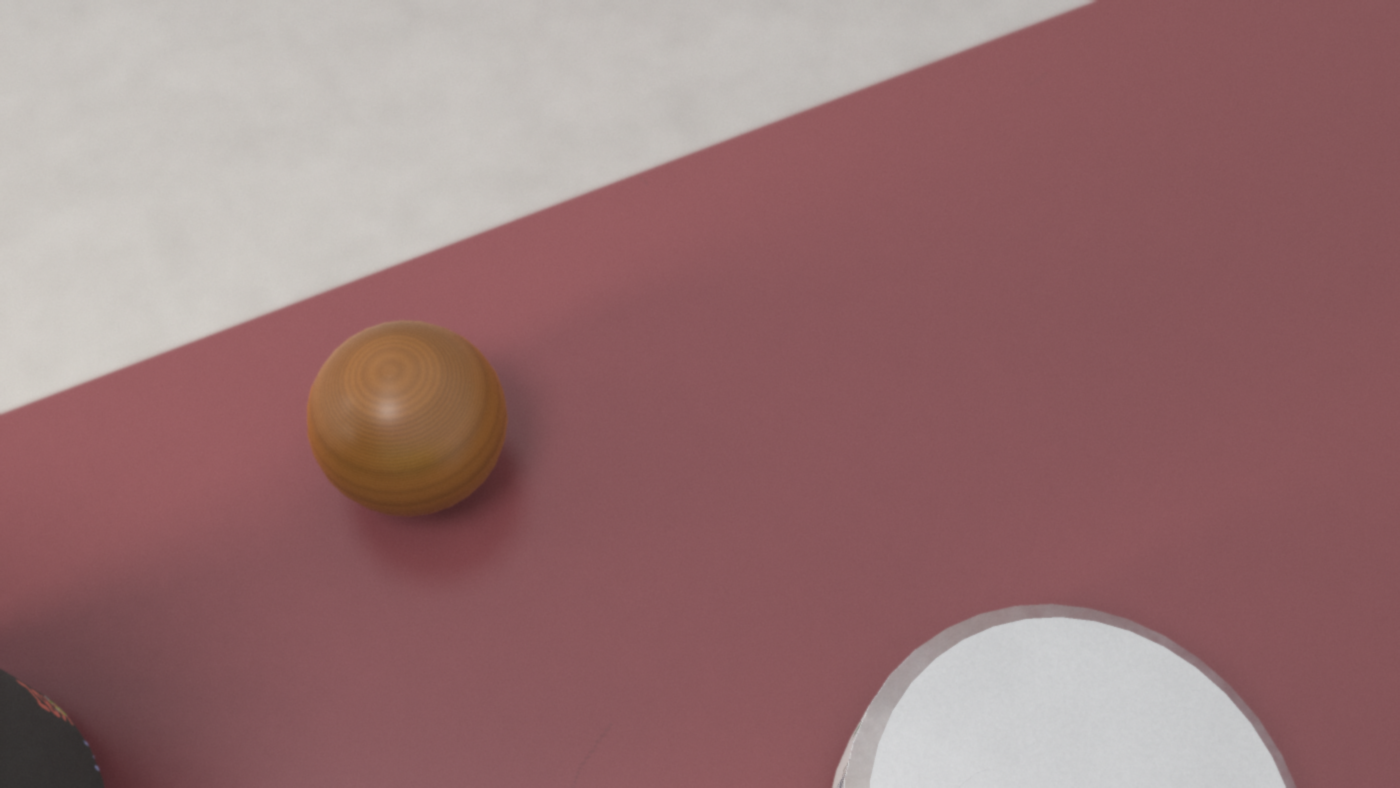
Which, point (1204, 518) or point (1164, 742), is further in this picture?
point (1204, 518)

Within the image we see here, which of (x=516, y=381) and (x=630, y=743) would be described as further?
(x=516, y=381)

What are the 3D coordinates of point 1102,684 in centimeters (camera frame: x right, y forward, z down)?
(7.5, 23.6, 5.4)

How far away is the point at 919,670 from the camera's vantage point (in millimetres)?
237

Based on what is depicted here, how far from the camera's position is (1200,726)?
233 millimetres

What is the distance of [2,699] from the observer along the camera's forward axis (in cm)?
21.9

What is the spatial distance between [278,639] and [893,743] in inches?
5.24

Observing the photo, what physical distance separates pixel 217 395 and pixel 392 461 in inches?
2.76

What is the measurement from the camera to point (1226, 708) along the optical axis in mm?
235

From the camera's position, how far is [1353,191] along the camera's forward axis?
1.107 feet

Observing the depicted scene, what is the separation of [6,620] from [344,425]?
90mm

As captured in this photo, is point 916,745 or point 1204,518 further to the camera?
point 1204,518

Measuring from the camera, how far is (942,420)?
301 mm

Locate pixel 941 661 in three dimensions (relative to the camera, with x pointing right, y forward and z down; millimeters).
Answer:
(45, 237, 50)

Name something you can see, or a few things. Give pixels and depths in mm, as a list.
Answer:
- ball (406,418): 253 mm

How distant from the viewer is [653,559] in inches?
11.11

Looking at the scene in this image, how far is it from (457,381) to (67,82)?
1.185 meters

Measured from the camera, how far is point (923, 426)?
0.300m
